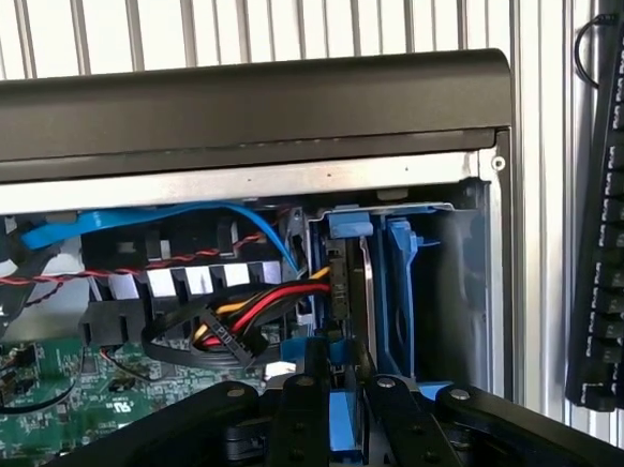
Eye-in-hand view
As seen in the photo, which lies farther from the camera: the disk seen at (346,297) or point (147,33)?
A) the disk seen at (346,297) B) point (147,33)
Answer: B
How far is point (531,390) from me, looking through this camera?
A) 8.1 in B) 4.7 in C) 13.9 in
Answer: C
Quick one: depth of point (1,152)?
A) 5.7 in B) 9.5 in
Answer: A
